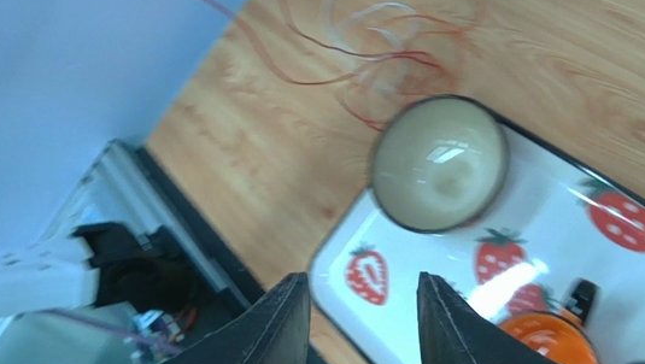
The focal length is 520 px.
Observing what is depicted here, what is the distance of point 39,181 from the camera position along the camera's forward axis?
32.14 inches

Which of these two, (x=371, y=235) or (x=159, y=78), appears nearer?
(x=371, y=235)

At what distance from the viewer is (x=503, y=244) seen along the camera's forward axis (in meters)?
0.47

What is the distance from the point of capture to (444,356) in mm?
87

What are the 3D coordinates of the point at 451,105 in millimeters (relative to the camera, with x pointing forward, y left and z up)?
(473, -119, 70)

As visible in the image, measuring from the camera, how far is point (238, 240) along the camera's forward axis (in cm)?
64.9

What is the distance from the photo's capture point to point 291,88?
2.228ft

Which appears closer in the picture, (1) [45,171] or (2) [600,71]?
(2) [600,71]

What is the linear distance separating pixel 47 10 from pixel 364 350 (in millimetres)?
580

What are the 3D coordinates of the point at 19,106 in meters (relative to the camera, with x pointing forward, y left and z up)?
(0.743, 0.407, 0.100)

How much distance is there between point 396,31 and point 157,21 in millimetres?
373

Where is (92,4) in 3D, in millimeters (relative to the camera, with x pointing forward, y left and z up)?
(727, 301, 233)

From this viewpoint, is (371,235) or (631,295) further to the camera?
(371,235)

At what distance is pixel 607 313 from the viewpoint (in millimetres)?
403

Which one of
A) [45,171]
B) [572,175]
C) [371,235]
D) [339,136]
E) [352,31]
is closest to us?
[572,175]

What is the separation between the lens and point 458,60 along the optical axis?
55.8cm

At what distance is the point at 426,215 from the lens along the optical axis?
1.604 feet

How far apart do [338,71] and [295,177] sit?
14.0 centimetres

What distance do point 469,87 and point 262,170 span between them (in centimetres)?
27.2

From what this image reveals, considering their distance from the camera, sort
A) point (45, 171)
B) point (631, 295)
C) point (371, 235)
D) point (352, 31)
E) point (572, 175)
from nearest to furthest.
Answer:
point (631, 295), point (572, 175), point (371, 235), point (352, 31), point (45, 171)

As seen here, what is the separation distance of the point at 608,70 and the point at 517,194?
0.14 metres

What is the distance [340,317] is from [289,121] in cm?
26.0

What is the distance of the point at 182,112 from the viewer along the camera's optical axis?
78.2cm
